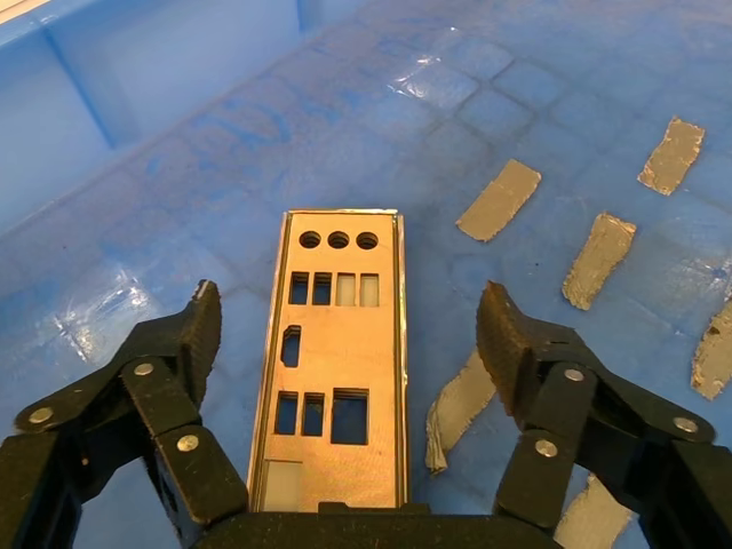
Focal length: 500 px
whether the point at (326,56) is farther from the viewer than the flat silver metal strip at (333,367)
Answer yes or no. Yes
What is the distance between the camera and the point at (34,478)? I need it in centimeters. About 7.8 cm
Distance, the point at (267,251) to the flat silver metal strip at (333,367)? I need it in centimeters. About 6.7 cm
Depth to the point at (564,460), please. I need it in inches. About 3.5 in
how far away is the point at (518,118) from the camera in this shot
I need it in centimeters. About 26.7 cm
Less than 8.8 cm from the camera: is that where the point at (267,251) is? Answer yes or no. No
